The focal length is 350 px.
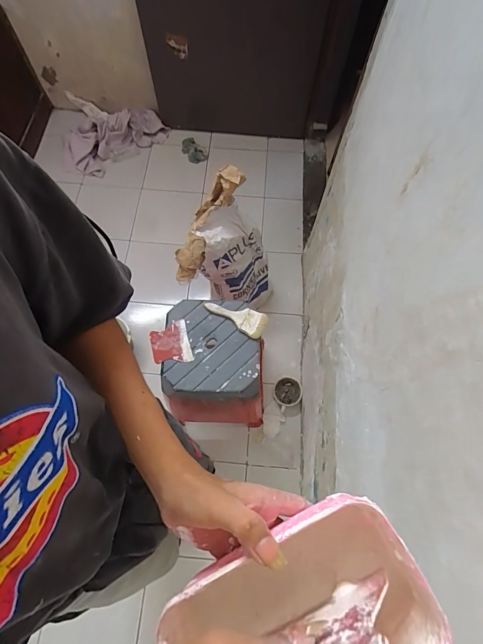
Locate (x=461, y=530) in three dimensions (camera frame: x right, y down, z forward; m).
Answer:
(0.229, 0.217, 0.372)

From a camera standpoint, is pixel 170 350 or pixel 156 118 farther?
pixel 156 118

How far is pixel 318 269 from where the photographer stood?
1.281 m

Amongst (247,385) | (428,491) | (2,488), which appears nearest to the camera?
(2,488)

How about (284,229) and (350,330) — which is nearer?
(350,330)

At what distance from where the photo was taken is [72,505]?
10.53 inches

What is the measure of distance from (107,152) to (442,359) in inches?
69.32

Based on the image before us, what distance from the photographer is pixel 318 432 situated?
1.056 meters

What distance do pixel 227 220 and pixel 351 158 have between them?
40.9 centimetres

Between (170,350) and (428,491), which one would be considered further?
(170,350)

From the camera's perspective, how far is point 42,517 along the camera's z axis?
237mm

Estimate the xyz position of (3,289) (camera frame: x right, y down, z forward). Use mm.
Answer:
(-141, -19, 207)

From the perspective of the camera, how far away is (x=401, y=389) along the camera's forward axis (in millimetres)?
535

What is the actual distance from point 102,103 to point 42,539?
78.00 inches

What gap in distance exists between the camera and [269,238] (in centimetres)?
169.6

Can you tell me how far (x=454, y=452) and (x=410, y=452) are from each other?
113mm

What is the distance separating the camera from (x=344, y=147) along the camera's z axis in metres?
1.080

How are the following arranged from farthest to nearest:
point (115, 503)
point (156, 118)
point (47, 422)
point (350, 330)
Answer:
point (156, 118)
point (350, 330)
point (115, 503)
point (47, 422)

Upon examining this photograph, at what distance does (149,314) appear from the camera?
150.2cm

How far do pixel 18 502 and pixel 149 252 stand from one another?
5.011 feet

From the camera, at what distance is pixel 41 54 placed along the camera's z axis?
4.965ft

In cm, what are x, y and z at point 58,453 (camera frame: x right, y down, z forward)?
(-12.3, 8.8, 23.7)

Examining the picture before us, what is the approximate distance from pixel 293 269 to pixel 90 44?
1289mm
